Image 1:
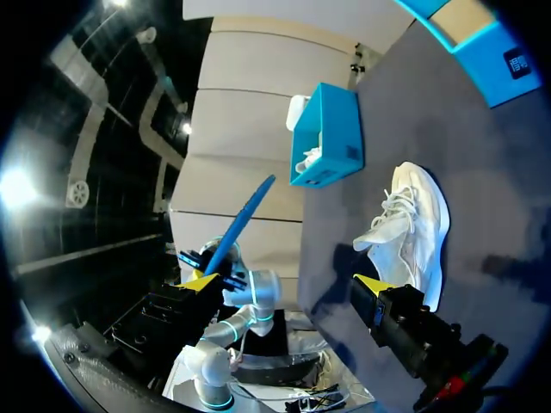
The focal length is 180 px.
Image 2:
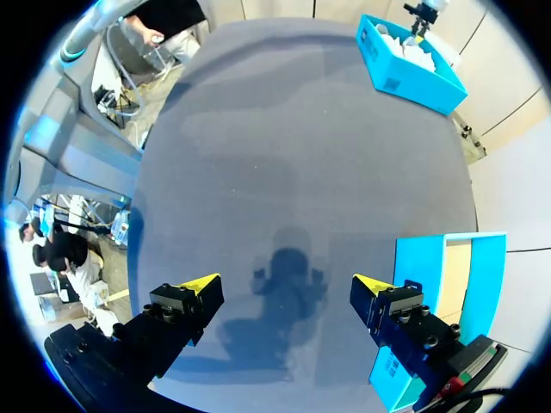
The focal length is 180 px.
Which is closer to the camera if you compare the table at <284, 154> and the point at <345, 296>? The point at <345, 296>.
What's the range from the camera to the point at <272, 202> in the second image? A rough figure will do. Around 0.3 metres.
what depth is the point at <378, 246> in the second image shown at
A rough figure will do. Around 0.3 metres.
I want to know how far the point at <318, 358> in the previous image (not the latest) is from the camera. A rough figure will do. Around 2.0 metres.
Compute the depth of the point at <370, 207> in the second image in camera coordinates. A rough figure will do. Around 0.3 metres.
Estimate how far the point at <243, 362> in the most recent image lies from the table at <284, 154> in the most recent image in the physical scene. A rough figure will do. Around 0.5 metres.
